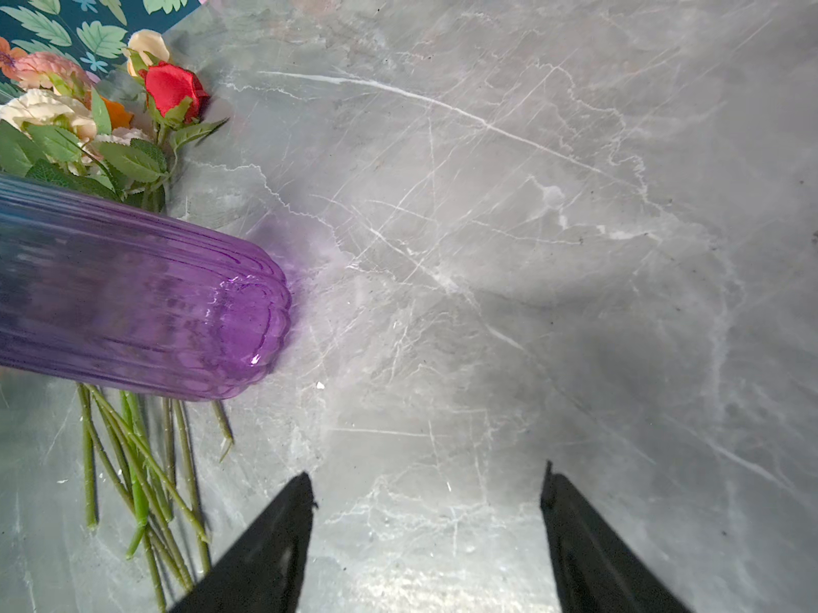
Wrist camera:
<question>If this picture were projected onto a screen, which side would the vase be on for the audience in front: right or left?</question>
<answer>left</answer>
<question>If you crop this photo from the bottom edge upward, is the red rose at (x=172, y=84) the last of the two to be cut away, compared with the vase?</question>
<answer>yes</answer>
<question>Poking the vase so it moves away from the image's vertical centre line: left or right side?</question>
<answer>right</answer>
